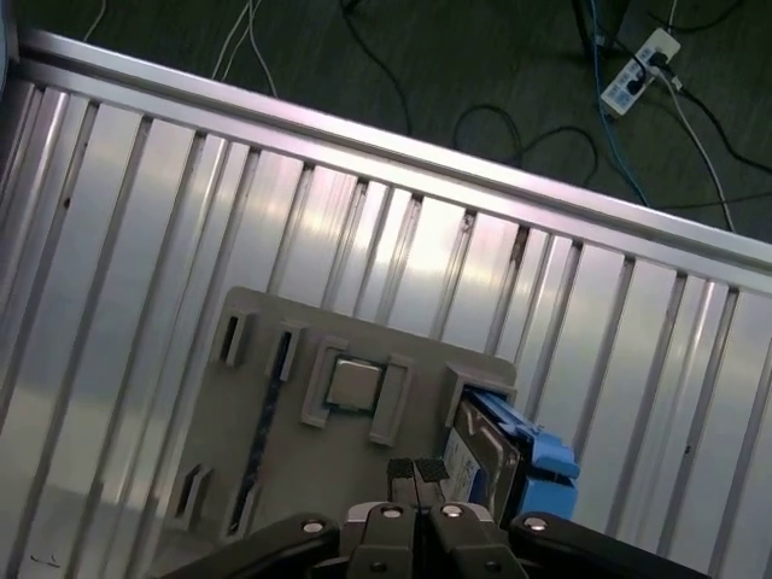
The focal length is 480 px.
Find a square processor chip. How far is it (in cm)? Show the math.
Location: (352, 384)
Endpoints: (348, 409), (360, 361)
Size in pixels = sqrt((360 - 348)^2 + (409 - 361)^2) = 49 px
True size: about 3.3 cm
Depth = focal length * true size / size in pixels = 480 * 3.3 / 49 = 32.3 cm
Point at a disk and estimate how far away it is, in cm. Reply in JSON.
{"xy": [485, 450], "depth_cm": 21.9}
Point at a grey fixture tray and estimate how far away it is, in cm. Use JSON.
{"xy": [272, 350], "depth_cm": 30.5}
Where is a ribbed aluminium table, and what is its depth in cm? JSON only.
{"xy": [134, 205], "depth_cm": 33.8}
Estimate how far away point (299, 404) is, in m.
0.328
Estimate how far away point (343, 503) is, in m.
0.328
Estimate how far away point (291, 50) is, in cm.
119.4
